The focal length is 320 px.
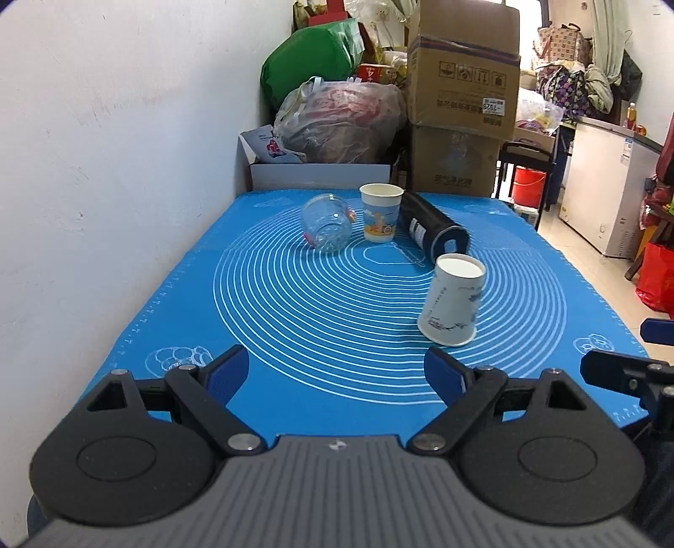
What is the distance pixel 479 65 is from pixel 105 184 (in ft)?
2.459

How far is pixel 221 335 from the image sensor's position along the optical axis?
0.322 meters

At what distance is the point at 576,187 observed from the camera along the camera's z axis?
1716mm

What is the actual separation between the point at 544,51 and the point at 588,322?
2800 mm

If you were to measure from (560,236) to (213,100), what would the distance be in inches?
81.36

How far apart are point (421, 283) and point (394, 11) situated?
5.877 ft

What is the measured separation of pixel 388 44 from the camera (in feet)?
4.801

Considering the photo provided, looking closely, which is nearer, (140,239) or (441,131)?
(140,239)

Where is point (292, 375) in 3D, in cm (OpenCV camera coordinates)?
(-4.1, 9.1, 27.9)

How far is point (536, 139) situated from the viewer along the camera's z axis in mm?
730

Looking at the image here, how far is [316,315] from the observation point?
1.162ft

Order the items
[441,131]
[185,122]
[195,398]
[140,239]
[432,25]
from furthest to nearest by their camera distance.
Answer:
[441,131] > [432,25] > [185,122] > [140,239] > [195,398]

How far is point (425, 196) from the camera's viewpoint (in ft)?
2.400

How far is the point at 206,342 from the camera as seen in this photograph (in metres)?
0.312

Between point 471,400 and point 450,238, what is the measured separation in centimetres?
37.6

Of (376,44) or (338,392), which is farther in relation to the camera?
(376,44)

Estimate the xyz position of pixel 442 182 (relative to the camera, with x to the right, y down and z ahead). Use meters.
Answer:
(0.282, -0.254, 0.794)

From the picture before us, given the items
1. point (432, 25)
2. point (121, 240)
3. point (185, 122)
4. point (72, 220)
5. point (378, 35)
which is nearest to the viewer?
point (72, 220)

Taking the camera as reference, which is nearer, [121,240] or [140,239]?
[121,240]

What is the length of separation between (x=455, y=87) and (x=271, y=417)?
723mm

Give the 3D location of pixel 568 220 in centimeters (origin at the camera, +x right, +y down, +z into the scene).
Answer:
(168.3, -41.0, 182.3)

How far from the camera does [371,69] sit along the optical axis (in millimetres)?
980

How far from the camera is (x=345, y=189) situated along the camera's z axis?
76.0 cm
